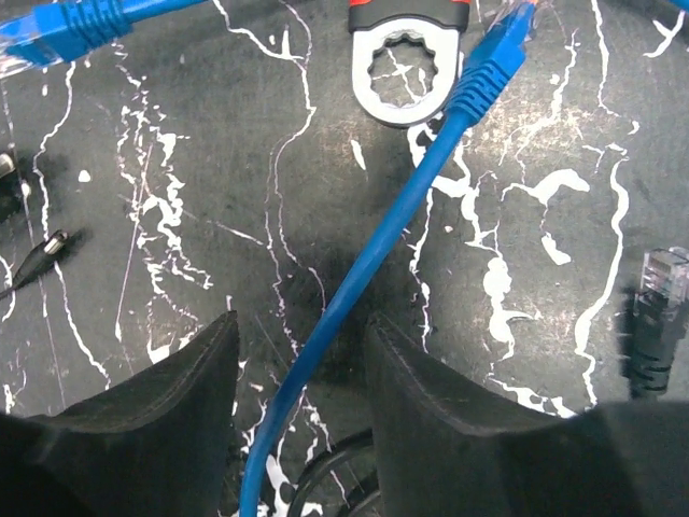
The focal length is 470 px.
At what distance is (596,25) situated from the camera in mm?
139

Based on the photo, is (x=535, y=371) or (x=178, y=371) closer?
(x=178, y=371)

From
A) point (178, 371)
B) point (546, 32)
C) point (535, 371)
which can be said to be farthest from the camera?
point (535, 371)

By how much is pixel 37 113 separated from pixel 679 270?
21.5 centimetres

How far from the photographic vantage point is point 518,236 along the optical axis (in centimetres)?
15.3

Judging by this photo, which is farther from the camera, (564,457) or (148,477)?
(148,477)

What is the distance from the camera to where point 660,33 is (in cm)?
13.8

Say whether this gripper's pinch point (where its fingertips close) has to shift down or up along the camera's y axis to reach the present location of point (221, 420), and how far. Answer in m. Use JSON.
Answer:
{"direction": "down", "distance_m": 0.020}

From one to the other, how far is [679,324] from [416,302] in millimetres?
74

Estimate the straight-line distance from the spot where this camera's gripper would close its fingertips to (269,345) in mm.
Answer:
29

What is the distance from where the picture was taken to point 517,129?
14.7 cm

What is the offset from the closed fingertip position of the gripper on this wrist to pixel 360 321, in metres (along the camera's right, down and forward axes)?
(0.019, 0.002, 0.017)

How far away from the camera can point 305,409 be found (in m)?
0.17

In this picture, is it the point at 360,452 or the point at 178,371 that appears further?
the point at 360,452

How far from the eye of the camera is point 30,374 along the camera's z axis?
0.19 m

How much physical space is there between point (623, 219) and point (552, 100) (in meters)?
0.04

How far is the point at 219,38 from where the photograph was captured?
0.15 meters

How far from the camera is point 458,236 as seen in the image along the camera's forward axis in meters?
0.15

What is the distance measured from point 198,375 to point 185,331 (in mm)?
89

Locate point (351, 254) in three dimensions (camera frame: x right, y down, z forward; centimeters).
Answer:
(0.2, -0.1, 16.1)

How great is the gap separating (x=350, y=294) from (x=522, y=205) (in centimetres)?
6.2

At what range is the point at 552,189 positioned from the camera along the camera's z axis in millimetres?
149

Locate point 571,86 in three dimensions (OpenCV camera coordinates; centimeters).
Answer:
(6.6, -5.1, 14.3)

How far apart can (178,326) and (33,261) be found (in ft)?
0.20

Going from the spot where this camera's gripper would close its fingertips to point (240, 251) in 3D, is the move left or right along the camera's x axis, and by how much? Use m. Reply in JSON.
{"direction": "left", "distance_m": 0.024}

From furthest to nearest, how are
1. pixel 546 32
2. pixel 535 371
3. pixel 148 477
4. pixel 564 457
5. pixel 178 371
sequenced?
pixel 535 371 → pixel 546 32 → pixel 178 371 → pixel 148 477 → pixel 564 457

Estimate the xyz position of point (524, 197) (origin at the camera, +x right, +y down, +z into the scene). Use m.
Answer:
(0.056, -0.019, 0.151)
